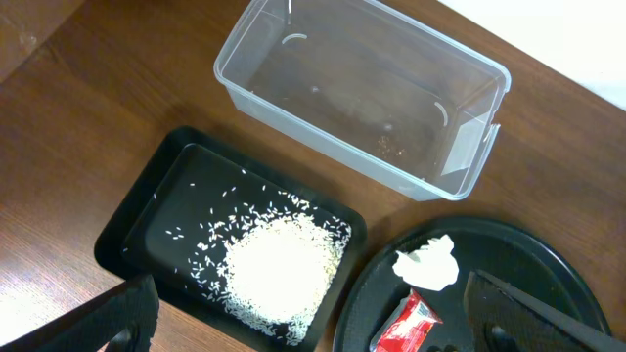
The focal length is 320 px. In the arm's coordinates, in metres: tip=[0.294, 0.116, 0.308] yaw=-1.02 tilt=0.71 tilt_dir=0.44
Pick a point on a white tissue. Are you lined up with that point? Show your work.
White tissue: pixel (426, 268)
Where the gripper would land if lowered vertically: (288, 264)
Error right in the image ≈ 0.165 m
Error up in the image ≈ -0.003 m
Image right, in the arm's axes = (cos(yaw), sin(yaw)) = (cos(-1.02), sin(-1.02)) = (0.523, -0.852)
Image up, in the arm's axes = (-sin(yaw), cos(yaw)) = (0.852, 0.523)
Move = error right × image right + error up × image up = 0.165 × (0.523, -0.852) + (-0.003) × (0.852, 0.523) = (0.084, -0.142) m
Goal = tip + move = (0.294, 0.116) + (0.084, -0.142) = (0.378, -0.026) m
Length of the move = √(0.084² + (-0.142)²) = 0.165 m
Lined up (within 0.02 m)? 0.165 ≥ 0.02, so no
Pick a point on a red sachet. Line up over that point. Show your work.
Red sachet: pixel (407, 327)
Where the gripper would land if lowered vertically: (288, 264)
Error right in the image ≈ 0.147 m
Error up in the image ≈ -0.073 m
Image right, in the arm's axes = (cos(yaw), sin(yaw)) = (cos(-1.02), sin(-1.02)) = (0.523, -0.852)
Image up, in the arm's axes = (-sin(yaw), cos(yaw)) = (0.852, 0.523)
Move = error right × image right + error up × image up = 0.147 × (0.523, -0.852) + (-0.073) × (0.852, 0.523) = (0.015, -0.163) m
Goal = tip + move = (0.294, 0.116) + (0.015, -0.163) = (0.309, -0.047) m
Length of the move = √(0.015² + (-0.163)²) = 0.164 m
Lined up to begin with (within 0.02 m)? 0.164 ≥ 0.02, so no
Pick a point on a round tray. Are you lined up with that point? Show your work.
Round tray: pixel (496, 248)
Where the gripper would land if lowered vertically: (288, 264)
Error right in the image ≈ 0.283 m
Error up in the image ≈ 0.022 m
Image right, in the arm's axes = (cos(yaw), sin(yaw)) = (cos(-1.02), sin(-1.02)) = (0.523, -0.852)
Image up, in the arm's axes = (-sin(yaw), cos(yaw)) = (0.852, 0.523)
Move = error right × image right + error up × image up = 0.283 × (0.523, -0.852) + 0.022 × (0.852, 0.523) = (0.167, -0.230) m
Goal = tip + move = (0.294, 0.116) + (0.167, -0.230) = (0.461, -0.114) m
Length of the move = √(0.167² + (-0.230)²) = 0.284 m
Lined up (within 0.02 m)? 0.284 ≥ 0.02, so no
